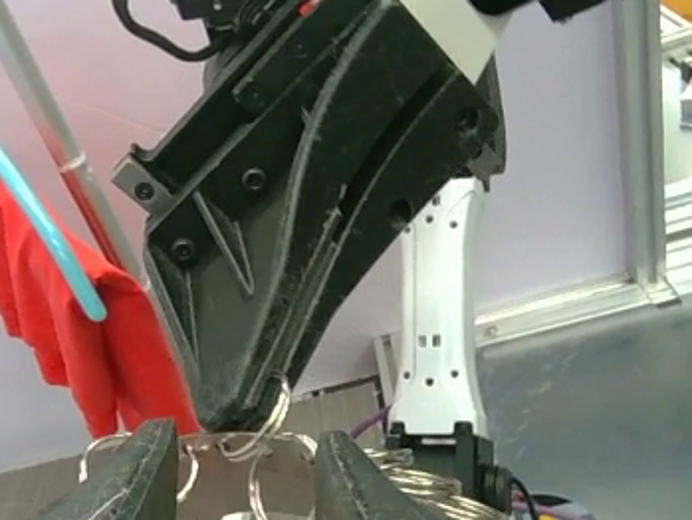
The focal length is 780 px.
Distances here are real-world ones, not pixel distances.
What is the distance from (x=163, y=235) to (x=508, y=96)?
1.914ft

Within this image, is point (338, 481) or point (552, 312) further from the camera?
point (552, 312)

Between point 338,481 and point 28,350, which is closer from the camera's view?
point 338,481

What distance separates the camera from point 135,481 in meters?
0.106

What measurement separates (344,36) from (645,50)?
58.3 centimetres

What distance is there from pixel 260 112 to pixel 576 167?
0.629 meters

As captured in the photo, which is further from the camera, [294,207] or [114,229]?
[114,229]

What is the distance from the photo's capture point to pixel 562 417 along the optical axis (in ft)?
2.371

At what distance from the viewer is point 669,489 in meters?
0.633

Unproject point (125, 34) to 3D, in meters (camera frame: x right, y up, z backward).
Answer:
(-0.190, 0.193, -0.675)

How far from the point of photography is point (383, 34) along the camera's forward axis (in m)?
0.209

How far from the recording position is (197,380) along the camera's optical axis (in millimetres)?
187

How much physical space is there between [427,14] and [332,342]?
68.2 cm

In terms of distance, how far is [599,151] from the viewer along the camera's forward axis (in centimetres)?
79.4

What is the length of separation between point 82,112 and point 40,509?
0.424 m

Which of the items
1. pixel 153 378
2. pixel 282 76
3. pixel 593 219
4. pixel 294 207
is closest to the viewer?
pixel 294 207

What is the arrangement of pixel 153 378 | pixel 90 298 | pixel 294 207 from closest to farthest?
pixel 294 207 → pixel 90 298 → pixel 153 378

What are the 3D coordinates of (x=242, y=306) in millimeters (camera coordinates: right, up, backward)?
(-26, -12, -194)

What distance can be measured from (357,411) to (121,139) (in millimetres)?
357

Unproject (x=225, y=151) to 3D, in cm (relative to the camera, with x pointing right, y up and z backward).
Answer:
(-3.5, 3.0, -22.3)

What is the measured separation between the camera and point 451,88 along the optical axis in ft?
0.723

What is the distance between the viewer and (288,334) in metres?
0.186

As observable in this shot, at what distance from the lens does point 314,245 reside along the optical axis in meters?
0.197
